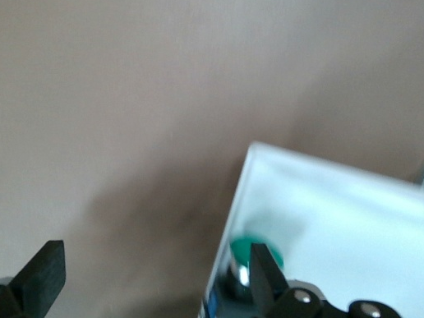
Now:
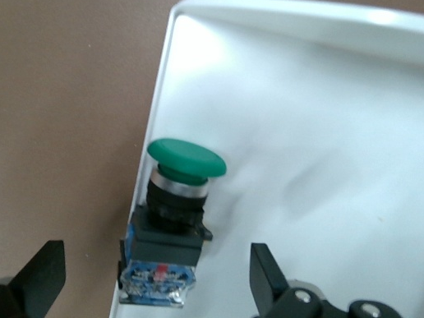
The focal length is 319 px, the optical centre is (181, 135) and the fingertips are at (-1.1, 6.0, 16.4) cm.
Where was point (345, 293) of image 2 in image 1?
out of view
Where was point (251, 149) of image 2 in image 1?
[298, 244]
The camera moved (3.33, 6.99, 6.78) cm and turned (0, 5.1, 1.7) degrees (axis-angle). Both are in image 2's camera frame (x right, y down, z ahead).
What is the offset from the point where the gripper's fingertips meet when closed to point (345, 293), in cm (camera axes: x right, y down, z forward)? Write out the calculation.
In image 1: out of view, so can't triangulate
Estimated depth ≈ 19.1 cm
Right of the camera ≈ 10.0 cm
Down from the camera ≈ 9.6 cm
Offset = (right, down, depth) − fingertips = (10.0, 9.6, 19.1) − (-1.1, 6.0, 16.4) = (11.1, 3.6, 2.7) cm
Between the fingers? no
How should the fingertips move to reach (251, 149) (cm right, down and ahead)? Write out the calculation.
In image 1: (298, 244)
Lens distortion: small
Corrected for the turn = (298, 244) rotated by (0, -5.1, -1.7) degrees = (270, 238)
Disparity in y = 238 − 149 = 89 px
Pixels from centre = 238 − 135 = 103 px
Depth = (focal length × move down − pixels from centre × move ahead) / disparity = (319 × 6.99 − 103 × 6.78) / 89 = (2229.81 − 698.34) / 89 = 1531.47 / 89 = 17.2 cm
Right of the camera = (x − centre x) × depth / focal length = (251 − 181) × 17.2 / 319 = 3.8 cm
Down from the camera = (y − centre y) × depth / focal length = (149 − 135) × 17.2 / 319 = 0.8 cm
Offset = (right, down, depth) − fingertips = (3.8, 0.8, 17.2) − (-1.1, 6.0, 16.4) = (4.9, -5.2, 0.8) cm
Between the fingers? no
